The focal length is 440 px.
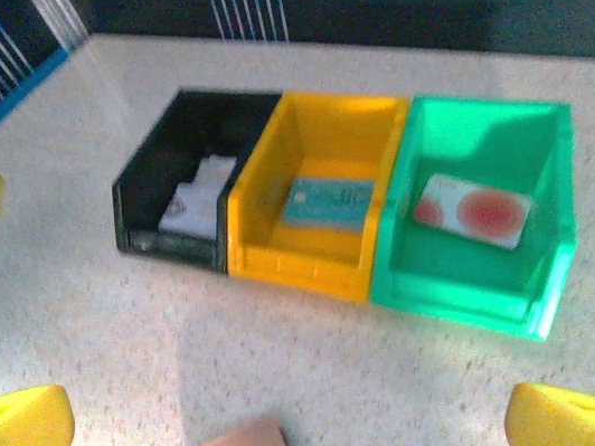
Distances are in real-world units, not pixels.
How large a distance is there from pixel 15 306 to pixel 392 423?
38.0 centimetres

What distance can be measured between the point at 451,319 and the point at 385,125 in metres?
0.183

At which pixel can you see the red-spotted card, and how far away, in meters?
[475, 211], 0.380 meters

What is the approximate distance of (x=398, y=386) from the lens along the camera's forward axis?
1.038 ft

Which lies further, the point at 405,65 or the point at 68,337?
the point at 405,65

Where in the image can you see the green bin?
[459,302]

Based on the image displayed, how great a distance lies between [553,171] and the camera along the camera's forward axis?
0.326m

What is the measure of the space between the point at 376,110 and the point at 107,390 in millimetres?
335

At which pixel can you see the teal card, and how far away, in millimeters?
(330,203), 418 millimeters

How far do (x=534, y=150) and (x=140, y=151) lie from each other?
349mm

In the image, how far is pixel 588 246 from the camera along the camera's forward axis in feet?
1.174

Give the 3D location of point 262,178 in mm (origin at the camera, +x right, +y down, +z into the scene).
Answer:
(-31, -39, 384)

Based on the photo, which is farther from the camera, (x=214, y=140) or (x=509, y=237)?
(x=214, y=140)

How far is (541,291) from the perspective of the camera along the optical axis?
28.9cm

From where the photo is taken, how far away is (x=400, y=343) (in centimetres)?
33.6

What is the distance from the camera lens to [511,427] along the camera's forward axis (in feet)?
0.300

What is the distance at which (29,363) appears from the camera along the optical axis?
0.384 metres

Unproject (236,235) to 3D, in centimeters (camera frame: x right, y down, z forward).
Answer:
(-5.0, 1.0, 35.8)

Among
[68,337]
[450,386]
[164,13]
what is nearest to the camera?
[450,386]

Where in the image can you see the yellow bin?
[296,272]

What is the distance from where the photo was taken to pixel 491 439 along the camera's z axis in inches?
11.20
